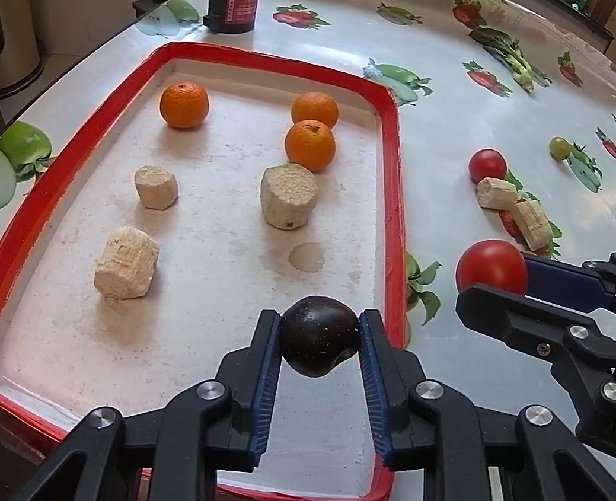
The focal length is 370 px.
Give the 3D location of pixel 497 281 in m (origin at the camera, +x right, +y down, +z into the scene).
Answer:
(0.075, 0.013, 0.132)

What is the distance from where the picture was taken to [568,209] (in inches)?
11.71

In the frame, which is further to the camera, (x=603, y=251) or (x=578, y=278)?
(x=603, y=251)

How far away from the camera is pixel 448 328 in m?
0.204

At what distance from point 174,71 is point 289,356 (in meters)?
0.276

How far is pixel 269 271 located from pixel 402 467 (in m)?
0.142

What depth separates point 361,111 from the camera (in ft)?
0.992

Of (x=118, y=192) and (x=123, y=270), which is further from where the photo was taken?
(x=118, y=192)

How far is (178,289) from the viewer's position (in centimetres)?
18.2

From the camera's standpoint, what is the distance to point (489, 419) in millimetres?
72

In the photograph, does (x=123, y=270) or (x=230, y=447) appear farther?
(x=123, y=270)

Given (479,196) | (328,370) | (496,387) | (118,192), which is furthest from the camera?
(479,196)

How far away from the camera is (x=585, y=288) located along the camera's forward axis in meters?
0.123

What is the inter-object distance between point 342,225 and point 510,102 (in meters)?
0.341

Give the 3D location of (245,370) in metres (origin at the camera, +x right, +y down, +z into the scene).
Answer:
(-0.017, 0.032, 0.092)

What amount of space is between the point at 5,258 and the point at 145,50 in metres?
0.254

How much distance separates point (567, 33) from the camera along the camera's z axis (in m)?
0.515

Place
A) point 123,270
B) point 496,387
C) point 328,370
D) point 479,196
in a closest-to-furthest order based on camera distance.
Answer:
point 328,370 < point 123,270 < point 496,387 < point 479,196

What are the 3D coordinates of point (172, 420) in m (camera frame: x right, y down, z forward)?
(-0.030, 0.038, 0.070)

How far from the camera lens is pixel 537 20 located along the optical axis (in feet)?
1.689

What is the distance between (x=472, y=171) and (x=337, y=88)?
136 millimetres

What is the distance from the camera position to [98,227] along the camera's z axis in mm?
191

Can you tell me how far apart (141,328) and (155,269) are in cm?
3.5
